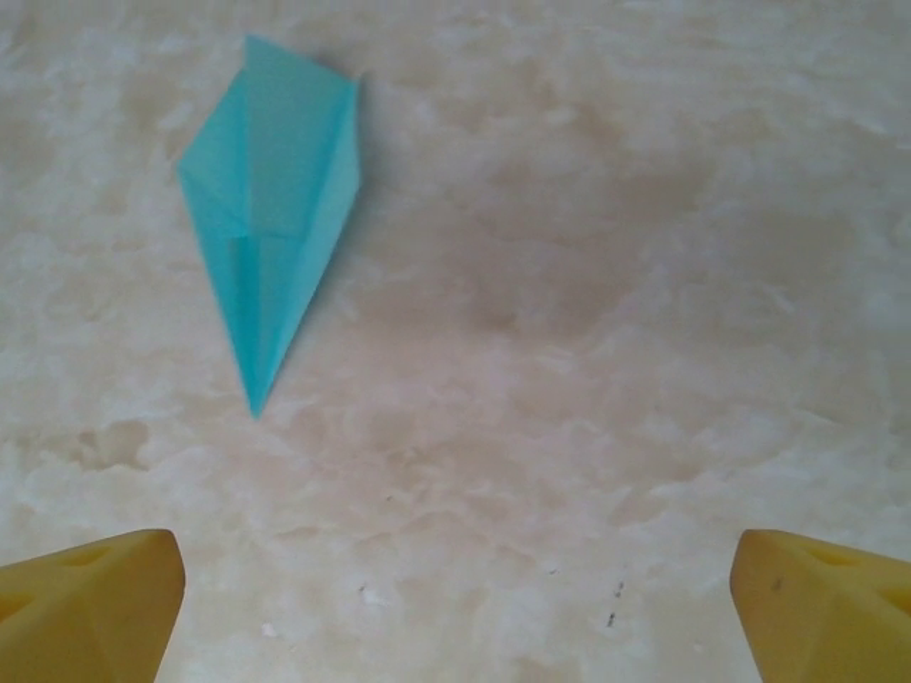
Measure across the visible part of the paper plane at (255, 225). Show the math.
Physical span: about 8.8 cm
Edges: (184, 193), (330, 259)
Apparent span = sqrt((330 - 184)^2 + (259 - 193)^2) = 160 px
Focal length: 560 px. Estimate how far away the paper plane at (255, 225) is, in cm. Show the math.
Distance = focal length * physical span / apparent span = 560 * 8.8 / 160 = 30.8 cm
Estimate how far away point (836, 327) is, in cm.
28.7
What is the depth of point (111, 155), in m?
0.347
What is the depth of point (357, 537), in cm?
27.8
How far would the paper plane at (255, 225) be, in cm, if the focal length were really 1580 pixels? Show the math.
Distance = focal length * physical span / apparent span = 1580 * 8.8 / 160 = 86.9 cm
